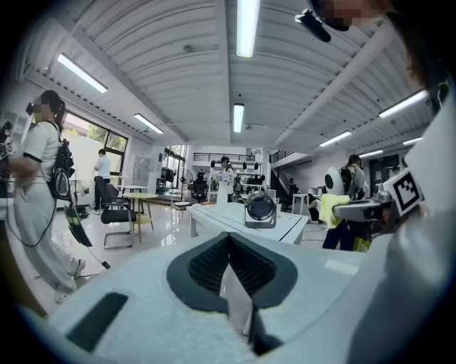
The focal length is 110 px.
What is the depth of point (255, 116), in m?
2.67
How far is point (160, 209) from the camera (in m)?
3.29
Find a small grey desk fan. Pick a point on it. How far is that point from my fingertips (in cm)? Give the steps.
Where the fingertips would meet: pixel (235, 228), depth ≈ 11.0 cm
Small grey desk fan: pixel (260, 207), depth ≈ 52.9 cm
Forward = object depth - fingertip depth = 52.9 - 11.0 = 41.9 cm
Right of the fingertips ≈ 16.0 cm
Down from the fingertips ≈ 9.5 cm
Straight-line distance = √(forward² + right² + down²) = √(41.9² + 16.0² + 9.5²) = 45.8 cm
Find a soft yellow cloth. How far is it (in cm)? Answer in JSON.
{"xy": [326, 204], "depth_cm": 19.0}
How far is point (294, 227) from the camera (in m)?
0.51
